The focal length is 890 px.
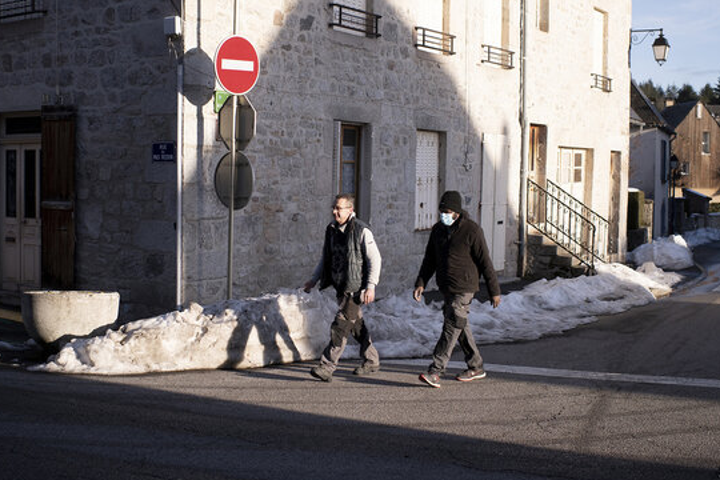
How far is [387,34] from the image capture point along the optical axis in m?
13.7

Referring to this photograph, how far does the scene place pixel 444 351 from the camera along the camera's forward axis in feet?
25.9

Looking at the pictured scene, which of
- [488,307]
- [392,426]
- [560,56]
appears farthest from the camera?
[560,56]

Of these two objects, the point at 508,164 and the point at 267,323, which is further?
the point at 508,164

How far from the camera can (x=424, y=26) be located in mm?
14782

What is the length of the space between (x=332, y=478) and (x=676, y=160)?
118ft

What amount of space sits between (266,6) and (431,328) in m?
4.64

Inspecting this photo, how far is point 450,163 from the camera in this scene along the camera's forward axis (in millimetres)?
15452

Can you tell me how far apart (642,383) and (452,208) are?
2.39m

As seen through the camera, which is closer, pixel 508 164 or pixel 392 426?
pixel 392 426

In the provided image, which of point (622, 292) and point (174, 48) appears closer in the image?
point (174, 48)

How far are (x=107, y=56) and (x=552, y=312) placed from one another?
7.03m

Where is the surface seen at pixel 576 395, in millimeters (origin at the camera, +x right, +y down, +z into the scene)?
(1863, 1335, 7619)

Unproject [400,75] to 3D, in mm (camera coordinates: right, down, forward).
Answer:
(643, -2605, 14043)

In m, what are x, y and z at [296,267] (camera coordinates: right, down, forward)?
(-0.86, 0.37, 12.09)

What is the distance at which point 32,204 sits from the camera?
1265 cm

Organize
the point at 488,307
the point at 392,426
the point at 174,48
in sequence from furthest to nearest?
the point at 488,307 > the point at 174,48 > the point at 392,426

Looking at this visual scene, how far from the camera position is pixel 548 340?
10682mm

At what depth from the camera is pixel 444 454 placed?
5.73 meters

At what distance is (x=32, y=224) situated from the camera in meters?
12.6

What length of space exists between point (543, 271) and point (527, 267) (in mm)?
324

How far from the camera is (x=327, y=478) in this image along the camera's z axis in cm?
515

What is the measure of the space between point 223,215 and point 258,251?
78 centimetres
